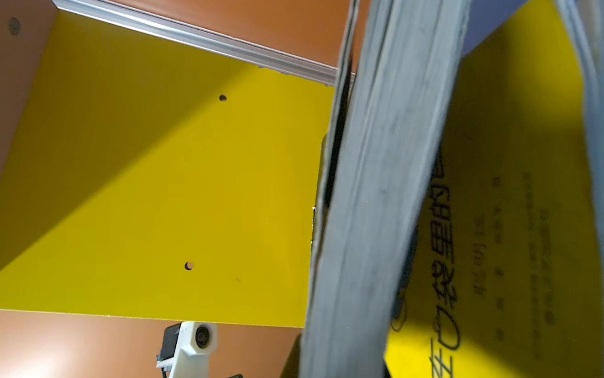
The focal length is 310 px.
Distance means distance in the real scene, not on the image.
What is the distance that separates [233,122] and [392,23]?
218 mm

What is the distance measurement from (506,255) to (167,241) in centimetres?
22.3

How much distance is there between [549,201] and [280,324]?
0.217 meters

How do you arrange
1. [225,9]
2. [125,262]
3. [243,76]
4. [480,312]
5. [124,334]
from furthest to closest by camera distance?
[124,334]
[225,9]
[243,76]
[125,262]
[480,312]

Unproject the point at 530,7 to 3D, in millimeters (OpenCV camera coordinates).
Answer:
(64, -47, 77)

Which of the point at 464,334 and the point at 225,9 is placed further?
the point at 225,9

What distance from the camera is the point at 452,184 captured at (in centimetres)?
11.6

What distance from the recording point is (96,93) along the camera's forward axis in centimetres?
24.5

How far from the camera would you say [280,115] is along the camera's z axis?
0.271 meters

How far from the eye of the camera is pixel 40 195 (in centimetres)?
23.1

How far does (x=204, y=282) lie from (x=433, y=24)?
23.2cm

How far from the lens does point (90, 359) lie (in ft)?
1.890

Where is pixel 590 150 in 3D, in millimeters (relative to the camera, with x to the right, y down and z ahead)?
(68, -8, 64)

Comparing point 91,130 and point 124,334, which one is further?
point 124,334

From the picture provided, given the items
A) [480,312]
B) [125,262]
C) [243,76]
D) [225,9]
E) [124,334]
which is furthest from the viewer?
[124,334]

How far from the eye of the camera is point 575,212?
0.222 feet

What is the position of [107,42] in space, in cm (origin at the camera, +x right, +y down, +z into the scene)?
(-14.9, -10.7, 25.1)

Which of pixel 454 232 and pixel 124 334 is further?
pixel 124 334

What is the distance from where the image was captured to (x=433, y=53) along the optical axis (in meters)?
0.059

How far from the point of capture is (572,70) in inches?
2.66

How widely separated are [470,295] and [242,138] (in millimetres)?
207

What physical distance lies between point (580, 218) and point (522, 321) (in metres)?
0.032

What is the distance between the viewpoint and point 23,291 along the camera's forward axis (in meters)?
0.223
